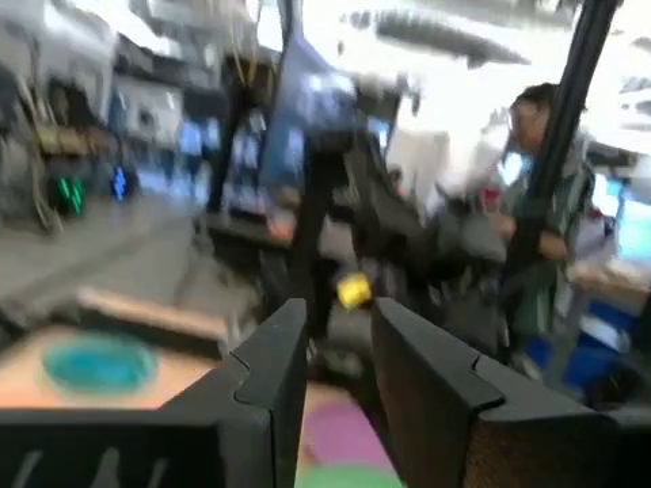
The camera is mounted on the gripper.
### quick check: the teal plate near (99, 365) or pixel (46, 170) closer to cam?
teal plate near (99, 365)

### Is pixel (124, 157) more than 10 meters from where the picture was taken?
No.

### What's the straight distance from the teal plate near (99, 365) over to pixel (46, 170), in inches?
187.4

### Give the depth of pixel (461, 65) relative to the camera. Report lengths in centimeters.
420.4

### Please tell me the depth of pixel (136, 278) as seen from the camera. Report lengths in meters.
3.508

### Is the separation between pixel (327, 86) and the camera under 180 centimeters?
Yes.

